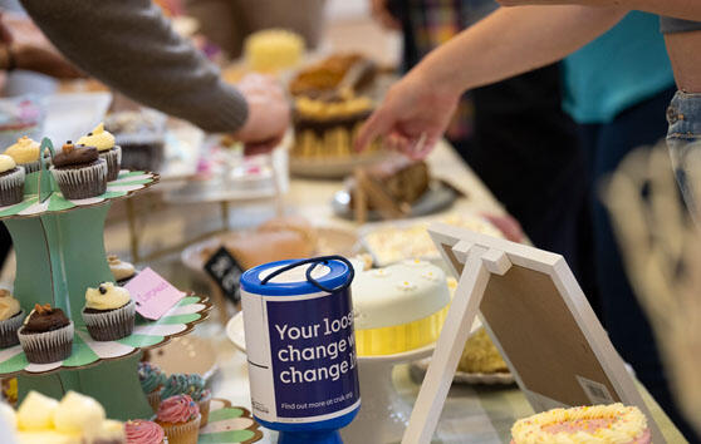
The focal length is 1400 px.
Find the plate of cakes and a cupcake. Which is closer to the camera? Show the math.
Plate of cakes: at (393, 191), depth ≈ 288.7 cm
Cupcake: at (108, 312), depth ≈ 171.6 cm
Comparison: 171.6 < 288.7
Closer: cupcake
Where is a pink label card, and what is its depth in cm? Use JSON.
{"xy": [152, 294], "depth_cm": 179.9}
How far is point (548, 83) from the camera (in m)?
4.239
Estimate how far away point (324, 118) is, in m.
3.328
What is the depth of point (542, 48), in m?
2.081
